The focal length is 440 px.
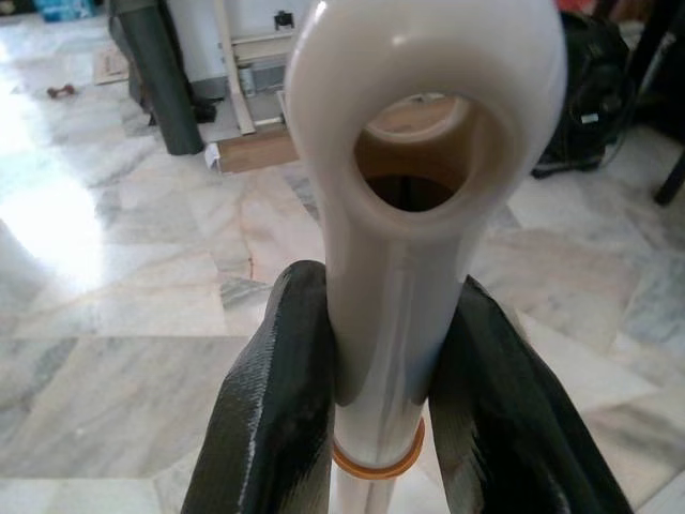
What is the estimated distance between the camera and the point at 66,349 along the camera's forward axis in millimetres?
960

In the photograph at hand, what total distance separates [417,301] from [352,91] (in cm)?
3.2

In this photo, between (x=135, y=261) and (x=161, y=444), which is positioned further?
(x=135, y=261)

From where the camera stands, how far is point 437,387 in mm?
81

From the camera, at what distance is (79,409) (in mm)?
864

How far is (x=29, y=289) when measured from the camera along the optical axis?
3.570 feet

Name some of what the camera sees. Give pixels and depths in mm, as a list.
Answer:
- white broom handle [412, 161]: 65 mm

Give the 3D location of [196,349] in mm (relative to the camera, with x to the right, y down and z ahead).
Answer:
(-332, 211, 949)

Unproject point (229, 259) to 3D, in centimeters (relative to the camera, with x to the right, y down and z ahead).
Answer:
(-31.1, 1.5, 114.3)

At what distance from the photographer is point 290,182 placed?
137.9 cm

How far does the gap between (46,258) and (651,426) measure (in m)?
1.472

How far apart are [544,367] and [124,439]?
946mm

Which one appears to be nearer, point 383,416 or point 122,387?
point 383,416

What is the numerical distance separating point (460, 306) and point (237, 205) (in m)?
1.286

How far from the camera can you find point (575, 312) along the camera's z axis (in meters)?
0.984

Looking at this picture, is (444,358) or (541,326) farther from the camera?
(541,326)

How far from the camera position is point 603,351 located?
0.910 m

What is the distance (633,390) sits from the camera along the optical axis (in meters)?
0.854
